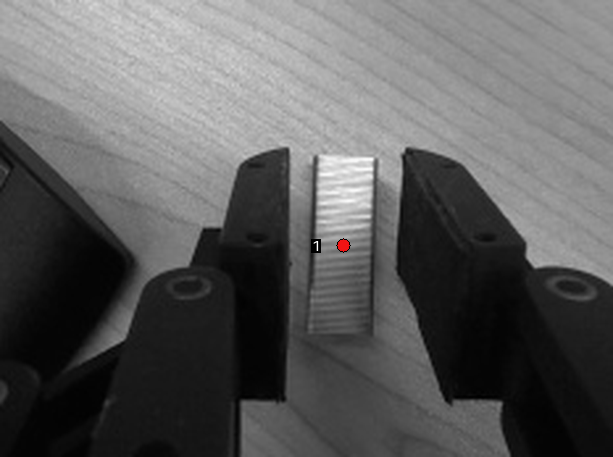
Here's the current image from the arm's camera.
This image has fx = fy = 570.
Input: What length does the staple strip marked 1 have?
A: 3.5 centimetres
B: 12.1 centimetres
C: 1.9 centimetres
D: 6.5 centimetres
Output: A
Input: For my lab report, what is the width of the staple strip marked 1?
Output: 1.2 centimetres
